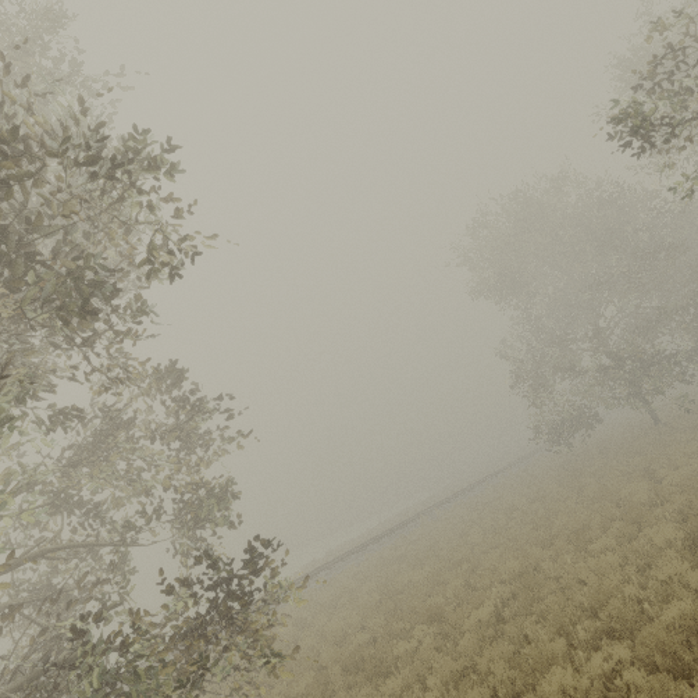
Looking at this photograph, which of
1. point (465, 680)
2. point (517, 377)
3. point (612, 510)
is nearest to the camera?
point (465, 680)

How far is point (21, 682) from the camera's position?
810 centimetres

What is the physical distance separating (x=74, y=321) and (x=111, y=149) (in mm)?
4416

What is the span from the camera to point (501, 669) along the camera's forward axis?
6868 millimetres

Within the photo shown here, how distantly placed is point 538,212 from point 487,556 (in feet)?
63.9

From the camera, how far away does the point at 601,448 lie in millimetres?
27478

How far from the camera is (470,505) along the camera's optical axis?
88.1 feet

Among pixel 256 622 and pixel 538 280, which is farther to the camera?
pixel 538 280

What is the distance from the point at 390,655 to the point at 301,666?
4109 millimetres

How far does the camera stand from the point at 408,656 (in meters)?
10.00

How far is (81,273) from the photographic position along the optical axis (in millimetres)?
5808

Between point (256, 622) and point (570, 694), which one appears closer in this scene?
point (570, 694)

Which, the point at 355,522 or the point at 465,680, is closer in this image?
the point at 465,680

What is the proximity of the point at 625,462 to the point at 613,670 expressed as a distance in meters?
15.8

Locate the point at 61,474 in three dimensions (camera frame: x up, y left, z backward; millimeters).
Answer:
(-2666, 6031, -9913)

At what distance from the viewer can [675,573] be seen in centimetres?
743

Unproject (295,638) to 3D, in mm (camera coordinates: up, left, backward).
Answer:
(-10118, 1783, -15771)

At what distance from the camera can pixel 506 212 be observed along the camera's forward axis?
27409mm

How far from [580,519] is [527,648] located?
730cm

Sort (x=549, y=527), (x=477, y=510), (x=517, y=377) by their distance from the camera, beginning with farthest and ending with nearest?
(x=517, y=377) > (x=477, y=510) > (x=549, y=527)

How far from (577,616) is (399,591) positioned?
835 cm

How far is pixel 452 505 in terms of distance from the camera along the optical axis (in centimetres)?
3014

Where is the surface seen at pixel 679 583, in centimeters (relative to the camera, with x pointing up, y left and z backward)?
(-407, -576, -737)
